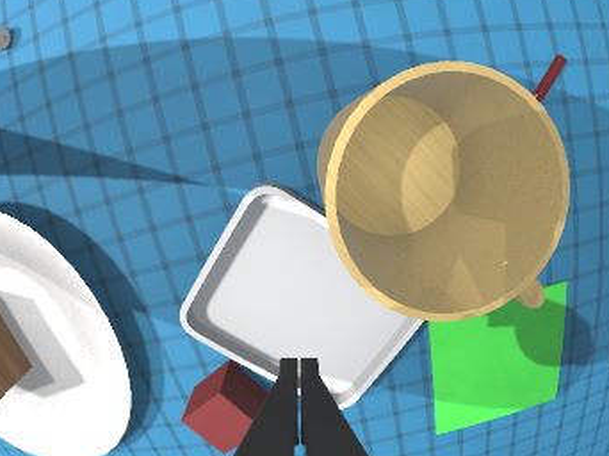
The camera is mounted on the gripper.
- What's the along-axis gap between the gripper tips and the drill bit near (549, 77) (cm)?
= 7.7
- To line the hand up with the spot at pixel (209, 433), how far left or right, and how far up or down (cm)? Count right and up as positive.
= (-5.5, -8.5)
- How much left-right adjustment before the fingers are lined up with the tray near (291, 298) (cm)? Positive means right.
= -0.4
